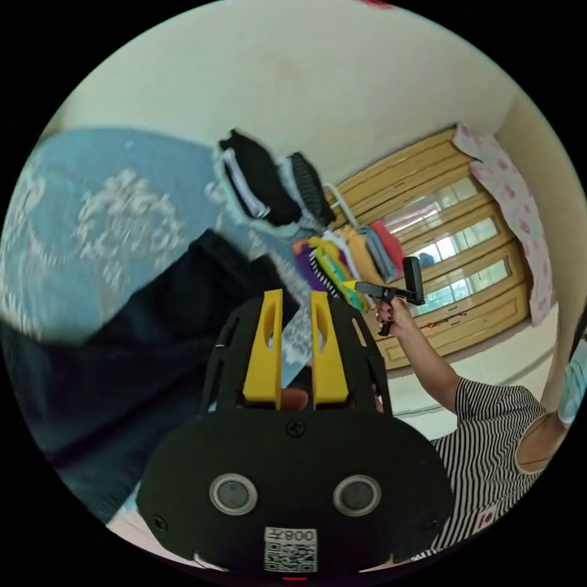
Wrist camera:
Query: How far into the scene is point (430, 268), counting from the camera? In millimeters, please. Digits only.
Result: 1442
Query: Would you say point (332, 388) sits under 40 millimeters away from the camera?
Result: no
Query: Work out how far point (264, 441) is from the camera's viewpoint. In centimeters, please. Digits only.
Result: 4.3
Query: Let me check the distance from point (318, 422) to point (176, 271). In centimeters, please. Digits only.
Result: 42.9
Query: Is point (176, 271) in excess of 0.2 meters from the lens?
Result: yes
